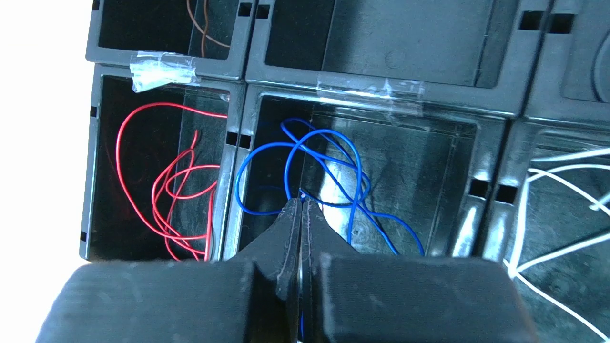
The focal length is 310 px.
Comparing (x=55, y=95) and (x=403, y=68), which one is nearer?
(x=403, y=68)

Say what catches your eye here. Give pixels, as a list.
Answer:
- blue cable [328, 169]
- brown wire [206, 16]

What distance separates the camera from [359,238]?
22.2 cm

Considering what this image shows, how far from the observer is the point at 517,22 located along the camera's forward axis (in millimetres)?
111

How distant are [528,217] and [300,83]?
158mm

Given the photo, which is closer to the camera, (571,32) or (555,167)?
(571,32)

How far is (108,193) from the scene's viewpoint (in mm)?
221

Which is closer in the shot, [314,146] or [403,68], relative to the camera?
[403,68]

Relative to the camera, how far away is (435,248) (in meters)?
0.202

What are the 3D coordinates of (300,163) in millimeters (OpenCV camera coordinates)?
(0, -5, 226)

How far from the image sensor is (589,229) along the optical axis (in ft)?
0.563

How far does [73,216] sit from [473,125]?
40.2 centimetres

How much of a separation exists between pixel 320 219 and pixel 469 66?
0.148 meters

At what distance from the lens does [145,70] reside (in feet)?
0.583

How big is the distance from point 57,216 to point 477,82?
0.442m

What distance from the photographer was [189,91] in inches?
9.89

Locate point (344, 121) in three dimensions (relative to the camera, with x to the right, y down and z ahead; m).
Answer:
(0.031, -0.035, 0.221)

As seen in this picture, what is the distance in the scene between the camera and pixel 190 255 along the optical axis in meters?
0.268
